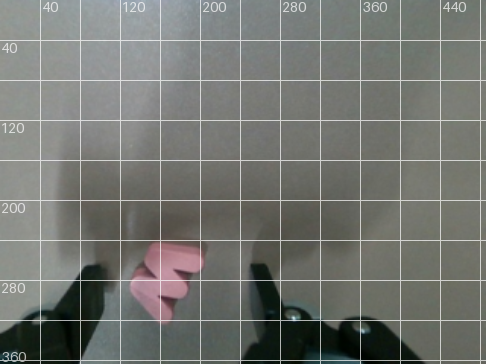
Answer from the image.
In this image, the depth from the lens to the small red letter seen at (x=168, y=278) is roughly 15 centimetres.
